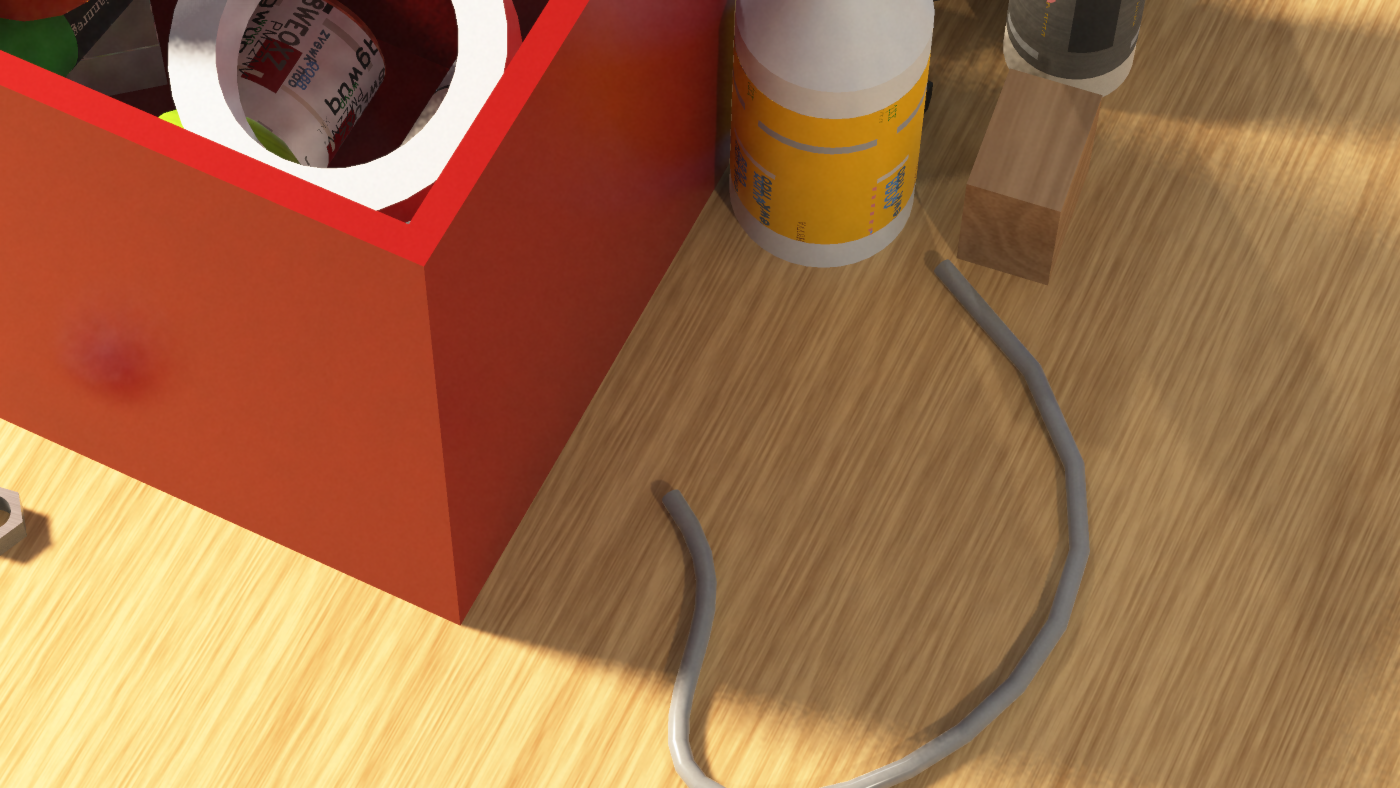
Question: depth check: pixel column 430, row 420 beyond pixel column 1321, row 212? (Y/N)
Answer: N.

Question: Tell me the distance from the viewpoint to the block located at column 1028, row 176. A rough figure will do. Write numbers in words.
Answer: Four feet.

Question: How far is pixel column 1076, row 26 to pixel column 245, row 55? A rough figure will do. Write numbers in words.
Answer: One foot.

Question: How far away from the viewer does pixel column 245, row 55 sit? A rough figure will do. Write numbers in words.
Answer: Four feet.

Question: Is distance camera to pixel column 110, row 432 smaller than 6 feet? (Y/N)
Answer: Y.

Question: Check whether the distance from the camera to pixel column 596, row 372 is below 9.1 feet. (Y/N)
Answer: Y.

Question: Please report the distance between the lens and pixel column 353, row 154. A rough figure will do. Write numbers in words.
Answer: Four feet.

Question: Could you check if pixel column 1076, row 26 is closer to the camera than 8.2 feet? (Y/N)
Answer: Y.

